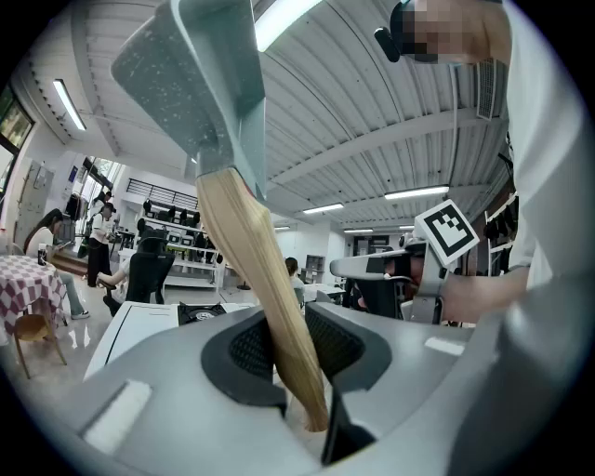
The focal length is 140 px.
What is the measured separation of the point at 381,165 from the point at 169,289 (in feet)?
16.239

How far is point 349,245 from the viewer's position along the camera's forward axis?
211.67 inches

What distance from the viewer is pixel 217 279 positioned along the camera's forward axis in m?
3.290

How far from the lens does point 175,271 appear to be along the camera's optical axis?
9.238 feet

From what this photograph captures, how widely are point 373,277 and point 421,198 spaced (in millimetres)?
4208

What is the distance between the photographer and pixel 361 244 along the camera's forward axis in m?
5.121

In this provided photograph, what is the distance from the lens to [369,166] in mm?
2268

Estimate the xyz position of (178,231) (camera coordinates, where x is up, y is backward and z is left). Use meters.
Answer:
(0.109, -2.635, 2.666)

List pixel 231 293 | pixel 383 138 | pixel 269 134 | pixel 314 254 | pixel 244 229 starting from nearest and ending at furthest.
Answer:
pixel 244 229, pixel 383 138, pixel 269 134, pixel 231 293, pixel 314 254

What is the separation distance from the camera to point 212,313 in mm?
538

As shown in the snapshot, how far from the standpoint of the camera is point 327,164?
228.8cm

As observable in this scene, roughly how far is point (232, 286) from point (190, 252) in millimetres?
1657

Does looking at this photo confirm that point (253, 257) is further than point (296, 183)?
No

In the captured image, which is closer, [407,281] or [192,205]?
[407,281]

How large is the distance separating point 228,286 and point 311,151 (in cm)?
409.4

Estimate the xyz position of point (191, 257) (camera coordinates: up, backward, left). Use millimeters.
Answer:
(-514, -2912, 2525)

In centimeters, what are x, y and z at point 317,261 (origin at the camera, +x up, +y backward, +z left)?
(-96.2, -511.0, -80.7)

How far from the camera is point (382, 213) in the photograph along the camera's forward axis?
4196mm

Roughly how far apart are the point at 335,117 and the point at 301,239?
13.889 ft

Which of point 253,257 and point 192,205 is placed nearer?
point 253,257

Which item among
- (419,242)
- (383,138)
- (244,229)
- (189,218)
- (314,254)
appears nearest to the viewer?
(244,229)

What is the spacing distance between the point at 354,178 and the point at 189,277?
15.172 ft

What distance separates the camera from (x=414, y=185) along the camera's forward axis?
2467mm
